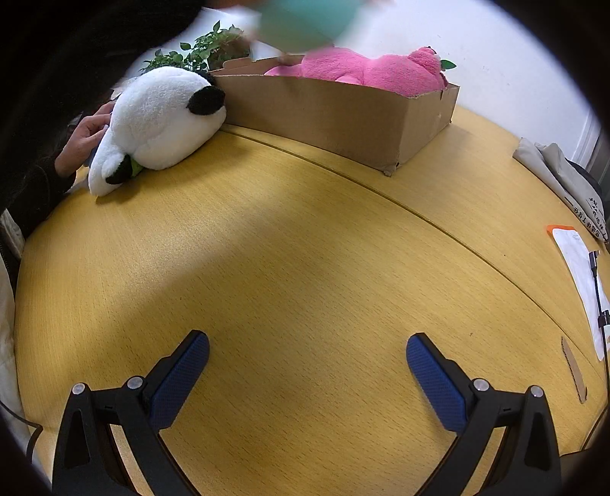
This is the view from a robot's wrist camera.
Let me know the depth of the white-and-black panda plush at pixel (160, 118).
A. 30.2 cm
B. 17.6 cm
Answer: B.
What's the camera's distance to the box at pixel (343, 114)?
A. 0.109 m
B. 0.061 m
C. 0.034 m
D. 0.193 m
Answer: D.
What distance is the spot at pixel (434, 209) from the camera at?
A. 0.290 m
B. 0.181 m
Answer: B.
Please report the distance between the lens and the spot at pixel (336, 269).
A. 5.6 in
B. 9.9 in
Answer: A.
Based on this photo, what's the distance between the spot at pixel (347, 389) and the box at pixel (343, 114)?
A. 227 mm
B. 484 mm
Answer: A.
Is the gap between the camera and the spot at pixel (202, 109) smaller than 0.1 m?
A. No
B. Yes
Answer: A.
